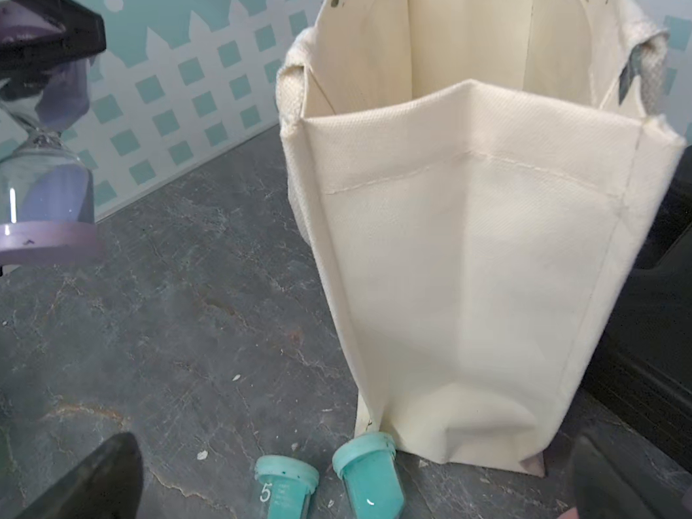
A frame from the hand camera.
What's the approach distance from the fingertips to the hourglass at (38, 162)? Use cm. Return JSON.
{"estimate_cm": 11.0}
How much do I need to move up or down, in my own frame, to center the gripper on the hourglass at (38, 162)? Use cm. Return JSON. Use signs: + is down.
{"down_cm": -2.5}
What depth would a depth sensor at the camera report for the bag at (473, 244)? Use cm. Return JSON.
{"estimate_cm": 18.3}
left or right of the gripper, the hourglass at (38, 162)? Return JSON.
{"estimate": "left"}
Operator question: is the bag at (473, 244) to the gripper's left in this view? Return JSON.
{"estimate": false}
